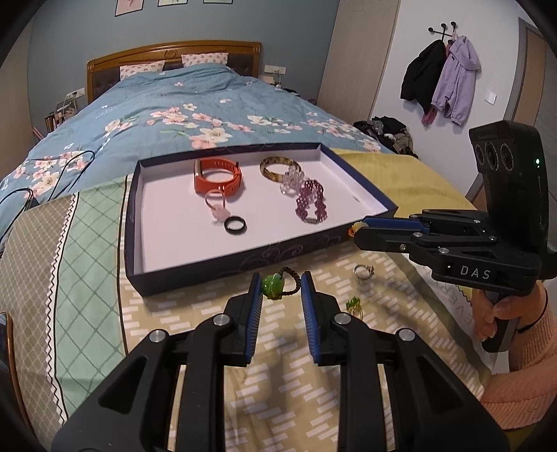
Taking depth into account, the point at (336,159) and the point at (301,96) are 250.9 centimeters apart.
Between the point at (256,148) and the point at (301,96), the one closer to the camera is the point at (256,148).
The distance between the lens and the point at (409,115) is 141.1 centimeters.
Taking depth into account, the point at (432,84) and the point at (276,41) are 167.5 centimeters apart.
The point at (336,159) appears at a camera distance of 33.5 centimeters.
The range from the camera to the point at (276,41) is 170.8 centimeters.
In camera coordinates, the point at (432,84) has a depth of 100.0 centimeters.
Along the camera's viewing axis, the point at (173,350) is 6.4 centimeters out.
